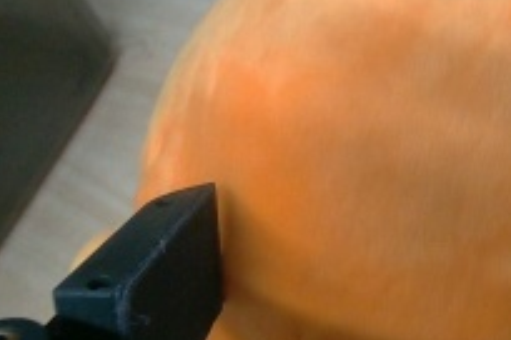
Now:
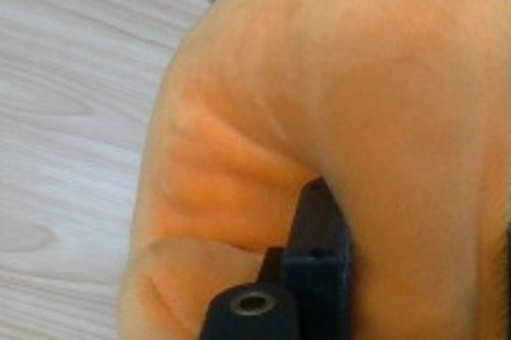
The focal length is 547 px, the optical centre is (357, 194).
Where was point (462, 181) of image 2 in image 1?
moved
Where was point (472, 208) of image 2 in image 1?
moved
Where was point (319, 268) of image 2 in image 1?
on the gripper
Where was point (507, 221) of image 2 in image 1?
moved
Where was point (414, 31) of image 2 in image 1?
moved
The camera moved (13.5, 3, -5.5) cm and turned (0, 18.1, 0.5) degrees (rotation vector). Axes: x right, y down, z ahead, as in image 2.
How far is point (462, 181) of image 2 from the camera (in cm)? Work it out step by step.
Same point in image 1: it moved, so can't triangulate
Depth by eye: about 8.4 cm
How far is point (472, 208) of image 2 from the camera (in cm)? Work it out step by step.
Same point in image 1: it moved, so can't triangulate
Depth by eye: about 8.4 cm
